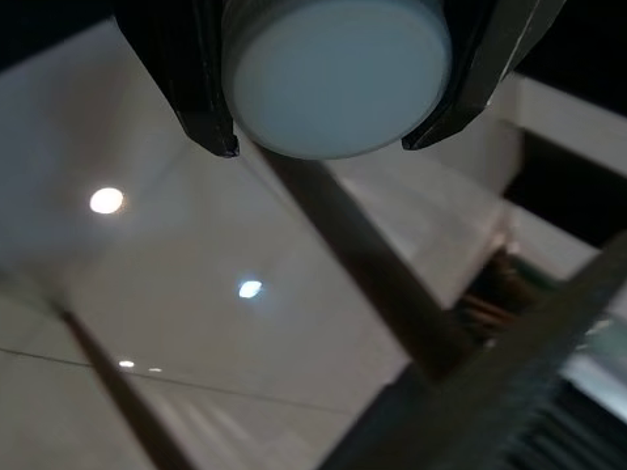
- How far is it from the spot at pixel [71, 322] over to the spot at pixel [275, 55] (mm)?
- 1043 millimeters
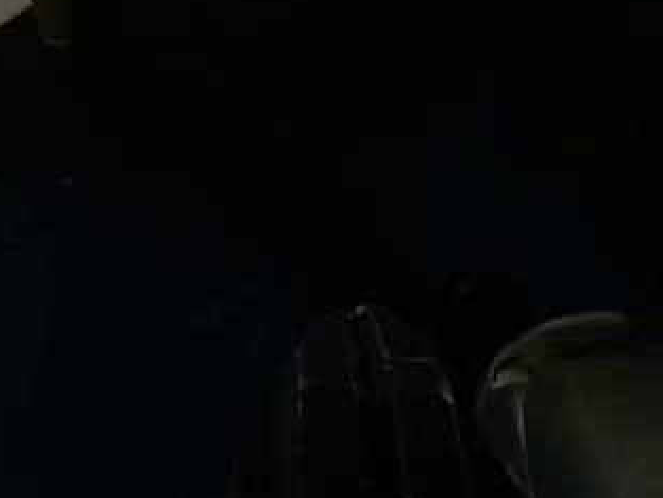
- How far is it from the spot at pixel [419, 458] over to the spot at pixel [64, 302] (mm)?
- 613 millimeters
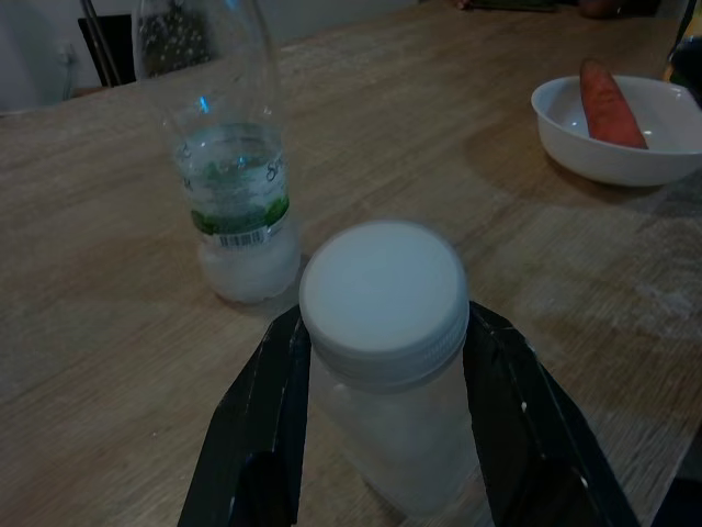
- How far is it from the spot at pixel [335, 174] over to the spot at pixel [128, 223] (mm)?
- 180 millimeters
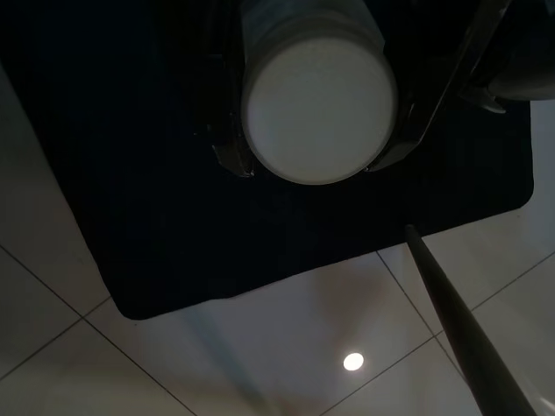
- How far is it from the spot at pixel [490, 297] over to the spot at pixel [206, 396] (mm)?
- 762 millimeters
